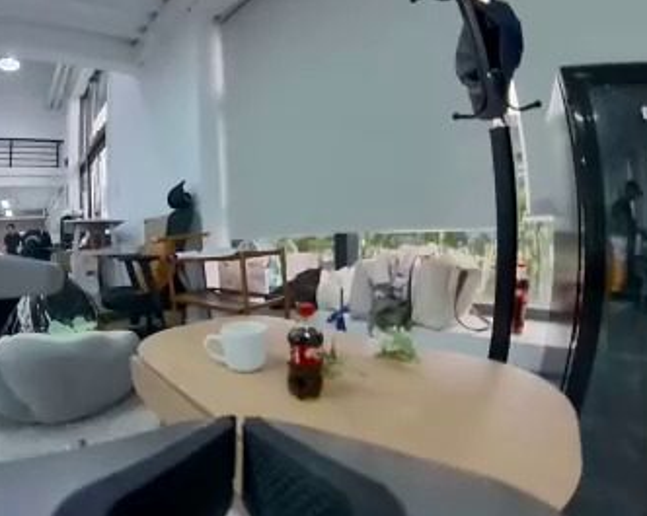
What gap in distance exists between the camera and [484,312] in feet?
4.003

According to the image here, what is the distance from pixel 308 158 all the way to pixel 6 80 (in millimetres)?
8242

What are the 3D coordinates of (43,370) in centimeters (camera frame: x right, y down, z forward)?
(-101.9, 42.8, 72.9)

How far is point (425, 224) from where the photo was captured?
51.36 inches

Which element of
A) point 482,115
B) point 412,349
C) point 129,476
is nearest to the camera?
point 129,476

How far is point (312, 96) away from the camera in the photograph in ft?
5.182

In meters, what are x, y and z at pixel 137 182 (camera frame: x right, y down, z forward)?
(-1.832, -0.809, 2.528)

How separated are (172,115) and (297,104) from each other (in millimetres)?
1180

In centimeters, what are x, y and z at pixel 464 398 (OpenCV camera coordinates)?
(25.5, 23.6, 48.3)

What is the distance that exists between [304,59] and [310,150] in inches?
22.60

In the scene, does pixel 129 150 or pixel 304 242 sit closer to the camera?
pixel 304 242

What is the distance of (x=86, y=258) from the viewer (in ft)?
7.676

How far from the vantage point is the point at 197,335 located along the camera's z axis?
0.800 meters

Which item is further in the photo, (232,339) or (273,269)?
(273,269)

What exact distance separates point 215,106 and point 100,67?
161.5 centimetres

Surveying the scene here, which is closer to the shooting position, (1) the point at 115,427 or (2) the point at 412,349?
(2) the point at 412,349

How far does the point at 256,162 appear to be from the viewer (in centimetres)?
186.7

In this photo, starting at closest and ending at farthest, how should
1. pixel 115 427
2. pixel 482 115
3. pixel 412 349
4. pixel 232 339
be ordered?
1. pixel 232 339
2. pixel 412 349
3. pixel 482 115
4. pixel 115 427

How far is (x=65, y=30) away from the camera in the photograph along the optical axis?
5.616 ft

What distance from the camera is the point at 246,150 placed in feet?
6.269

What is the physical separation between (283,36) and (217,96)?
2.264ft

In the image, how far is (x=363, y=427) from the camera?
404 millimetres

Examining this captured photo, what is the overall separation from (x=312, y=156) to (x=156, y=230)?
1.540 metres
